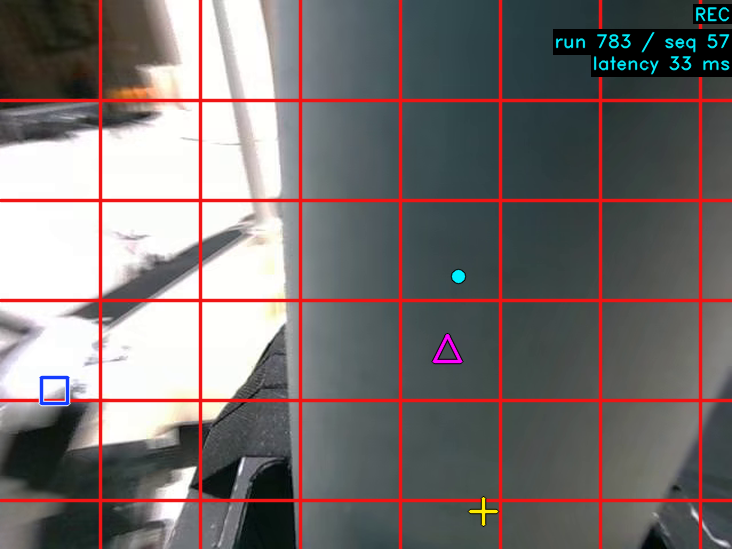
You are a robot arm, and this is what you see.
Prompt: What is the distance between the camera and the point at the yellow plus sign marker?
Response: 5.3 cm.

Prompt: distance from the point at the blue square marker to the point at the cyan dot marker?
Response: 15.7 cm.

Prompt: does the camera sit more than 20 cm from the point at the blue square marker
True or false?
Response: False.

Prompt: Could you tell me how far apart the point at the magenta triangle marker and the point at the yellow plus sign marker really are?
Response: 2.3 cm.

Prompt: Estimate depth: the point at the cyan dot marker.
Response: 4.2 cm.

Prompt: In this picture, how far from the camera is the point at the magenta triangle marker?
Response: 4.5 cm.

